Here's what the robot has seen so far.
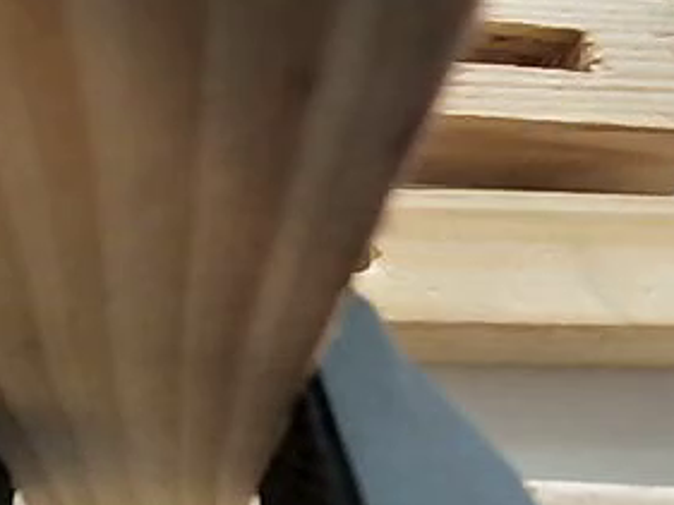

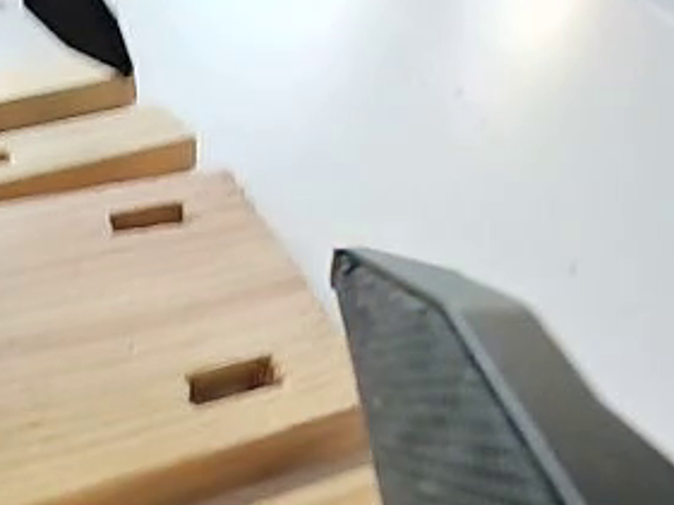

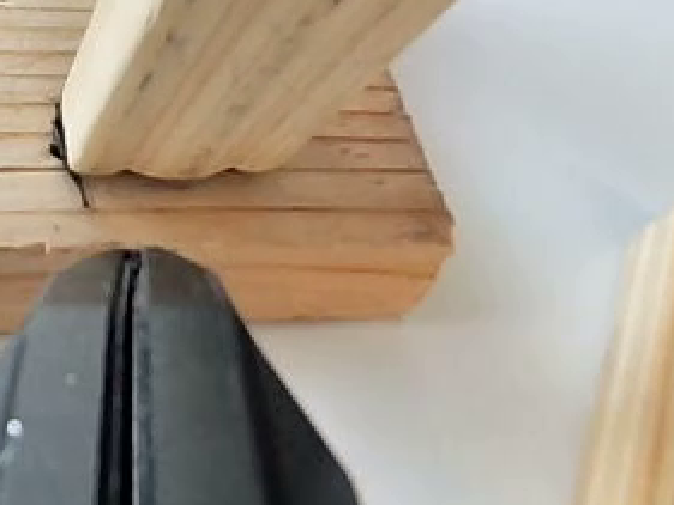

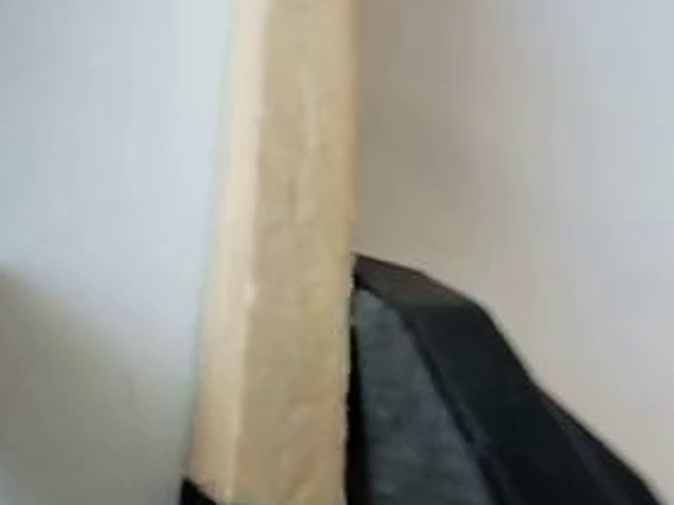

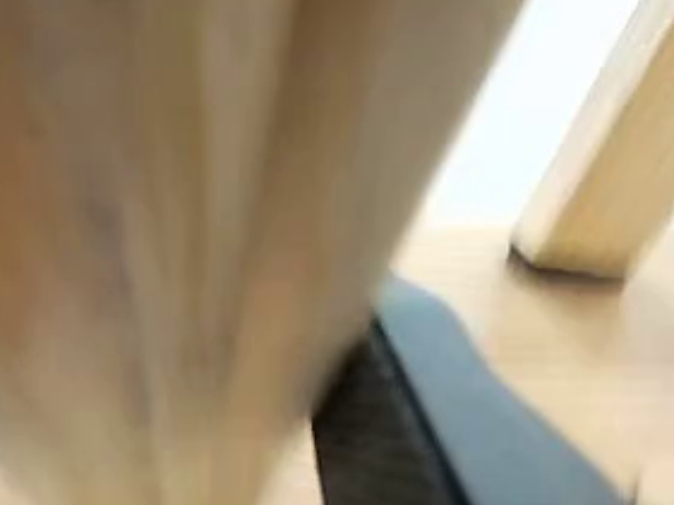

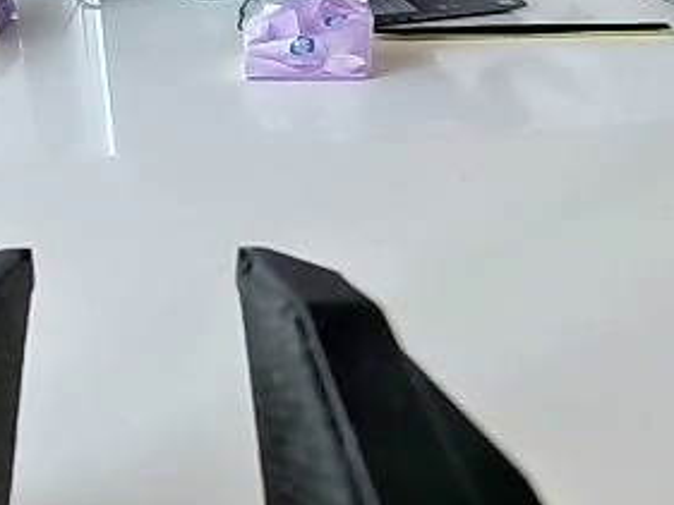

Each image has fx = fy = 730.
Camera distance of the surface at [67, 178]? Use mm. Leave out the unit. 515
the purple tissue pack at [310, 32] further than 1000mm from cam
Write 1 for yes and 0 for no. 0
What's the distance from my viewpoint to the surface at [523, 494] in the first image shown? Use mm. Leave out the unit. 67
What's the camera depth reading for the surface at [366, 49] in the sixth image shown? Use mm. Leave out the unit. 686
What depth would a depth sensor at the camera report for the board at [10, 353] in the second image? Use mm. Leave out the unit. 233
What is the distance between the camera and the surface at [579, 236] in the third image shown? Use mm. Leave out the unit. 183
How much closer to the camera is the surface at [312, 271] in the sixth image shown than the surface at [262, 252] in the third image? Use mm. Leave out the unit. 28
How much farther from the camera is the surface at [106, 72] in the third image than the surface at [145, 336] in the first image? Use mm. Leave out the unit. 42
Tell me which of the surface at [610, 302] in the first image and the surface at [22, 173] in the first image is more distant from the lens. surface at [610, 302] in the first image
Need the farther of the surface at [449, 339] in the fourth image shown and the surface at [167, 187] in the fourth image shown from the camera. surface at [167, 187] in the fourth image shown
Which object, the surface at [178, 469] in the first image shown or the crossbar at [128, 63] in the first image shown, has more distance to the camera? surface at [178, 469] in the first image shown
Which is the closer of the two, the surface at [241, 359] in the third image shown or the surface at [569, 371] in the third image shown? surface at [241, 359] in the third image shown
